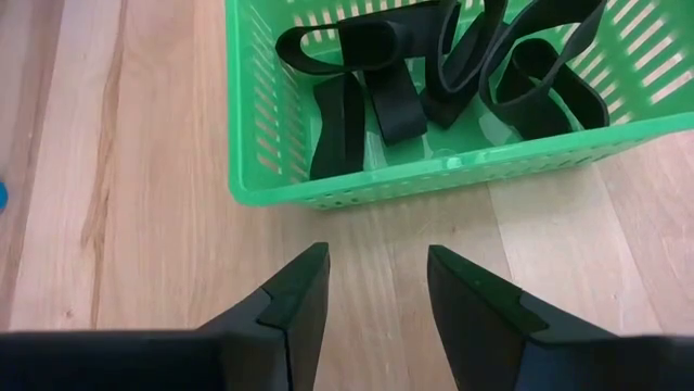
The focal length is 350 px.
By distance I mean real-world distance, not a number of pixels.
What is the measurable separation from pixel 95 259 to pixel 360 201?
13.5 centimetres

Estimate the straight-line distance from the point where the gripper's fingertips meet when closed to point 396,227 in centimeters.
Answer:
4.6

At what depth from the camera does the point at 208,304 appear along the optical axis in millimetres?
156

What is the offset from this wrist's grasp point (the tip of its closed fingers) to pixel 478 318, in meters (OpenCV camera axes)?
(0.017, 0.007, -0.035)

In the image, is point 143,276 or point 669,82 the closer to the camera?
point 669,82

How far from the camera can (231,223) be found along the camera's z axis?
167mm

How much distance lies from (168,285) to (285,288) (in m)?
0.115

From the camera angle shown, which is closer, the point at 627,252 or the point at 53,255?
the point at 627,252

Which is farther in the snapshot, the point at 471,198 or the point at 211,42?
the point at 211,42

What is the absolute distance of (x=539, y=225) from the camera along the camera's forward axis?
5.70 inches

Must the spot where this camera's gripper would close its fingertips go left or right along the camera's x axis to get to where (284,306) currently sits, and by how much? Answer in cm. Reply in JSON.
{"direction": "left", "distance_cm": 2.3}

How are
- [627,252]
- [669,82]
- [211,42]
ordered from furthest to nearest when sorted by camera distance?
[211,42] → [627,252] → [669,82]

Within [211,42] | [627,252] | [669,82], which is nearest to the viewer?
[669,82]

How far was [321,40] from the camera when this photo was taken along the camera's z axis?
0.177 metres

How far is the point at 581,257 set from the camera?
0.139 meters

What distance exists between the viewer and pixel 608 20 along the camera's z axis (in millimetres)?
134

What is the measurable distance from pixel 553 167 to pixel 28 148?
0.900ft

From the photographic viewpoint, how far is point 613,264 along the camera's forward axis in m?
0.136

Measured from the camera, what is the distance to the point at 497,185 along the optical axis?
6.00 inches

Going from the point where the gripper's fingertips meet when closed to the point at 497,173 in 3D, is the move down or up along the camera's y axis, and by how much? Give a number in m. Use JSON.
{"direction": "up", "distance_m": 0.028}

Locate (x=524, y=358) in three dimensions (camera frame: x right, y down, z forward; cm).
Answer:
(2.9, 2.7, 5.8)

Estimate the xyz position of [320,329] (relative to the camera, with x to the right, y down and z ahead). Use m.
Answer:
(-0.007, 0.034, 0.090)

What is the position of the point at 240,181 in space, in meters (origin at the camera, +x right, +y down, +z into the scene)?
(-0.033, -0.005, 0.107)

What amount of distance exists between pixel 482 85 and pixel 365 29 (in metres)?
0.053

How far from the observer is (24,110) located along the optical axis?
0.687ft

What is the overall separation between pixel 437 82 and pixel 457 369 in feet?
0.335

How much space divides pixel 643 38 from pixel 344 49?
0.114 m
